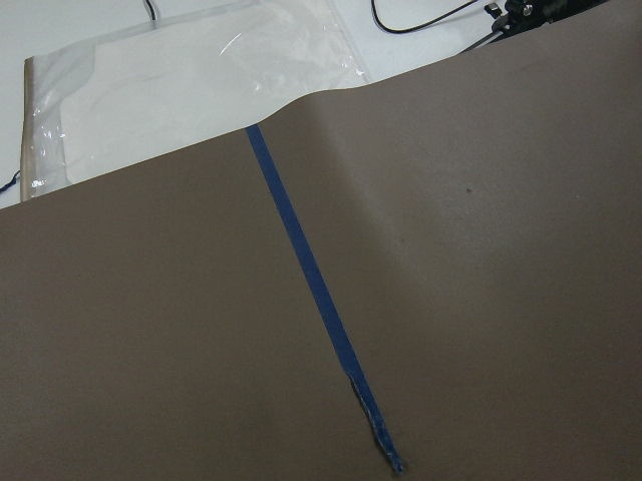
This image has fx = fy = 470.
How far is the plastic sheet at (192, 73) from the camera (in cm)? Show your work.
Actual span: about 37.5 cm
Opposite edges: (24, 130), (340, 25)
Apparent span = sqrt((340 - 24)^2 + (130 - 25)^2) = 333 px
Distance = focal length * actual span / apparent span = 470 * 37.5 / 333 = 52.9 cm
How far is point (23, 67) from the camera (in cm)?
55.1
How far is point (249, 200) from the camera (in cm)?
32.8
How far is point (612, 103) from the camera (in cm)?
34.6
